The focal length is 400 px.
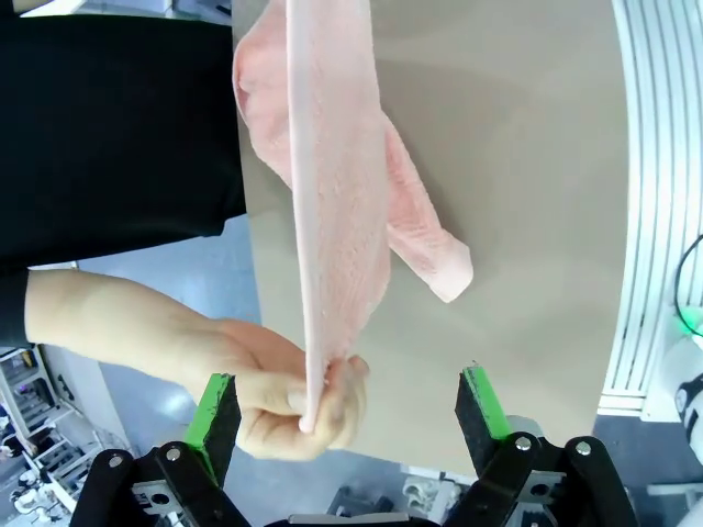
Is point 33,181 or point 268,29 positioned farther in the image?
point 268,29

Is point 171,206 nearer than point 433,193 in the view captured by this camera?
No

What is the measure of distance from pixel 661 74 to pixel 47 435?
6099 mm

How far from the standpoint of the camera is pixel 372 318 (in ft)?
2.063

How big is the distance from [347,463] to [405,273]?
1753 millimetres

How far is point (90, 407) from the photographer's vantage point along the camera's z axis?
130.61 inches

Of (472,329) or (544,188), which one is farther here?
(472,329)

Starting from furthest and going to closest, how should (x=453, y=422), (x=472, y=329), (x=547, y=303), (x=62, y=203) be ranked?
(x=453, y=422)
(x=472, y=329)
(x=547, y=303)
(x=62, y=203)

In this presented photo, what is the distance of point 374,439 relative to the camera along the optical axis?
0.704 m

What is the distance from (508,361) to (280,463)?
2.073m

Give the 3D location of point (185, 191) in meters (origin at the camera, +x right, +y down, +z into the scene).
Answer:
(-0.270, -0.128, 0.603)

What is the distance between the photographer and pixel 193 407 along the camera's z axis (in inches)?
94.13

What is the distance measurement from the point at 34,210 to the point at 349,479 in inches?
82.27

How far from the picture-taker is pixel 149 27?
1.557 feet

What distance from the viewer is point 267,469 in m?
2.291

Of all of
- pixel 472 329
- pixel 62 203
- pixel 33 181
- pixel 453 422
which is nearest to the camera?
pixel 33 181

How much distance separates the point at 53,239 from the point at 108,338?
0.206 metres

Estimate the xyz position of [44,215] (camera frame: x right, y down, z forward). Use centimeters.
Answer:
(-39.6, -7.0, 40.4)

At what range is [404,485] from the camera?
174.6 cm

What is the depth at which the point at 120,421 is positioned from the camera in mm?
3042

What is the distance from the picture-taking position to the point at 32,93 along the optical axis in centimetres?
33.8

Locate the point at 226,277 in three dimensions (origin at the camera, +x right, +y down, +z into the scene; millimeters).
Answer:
(-627, 36, 1950)

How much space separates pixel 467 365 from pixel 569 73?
17.55 inches
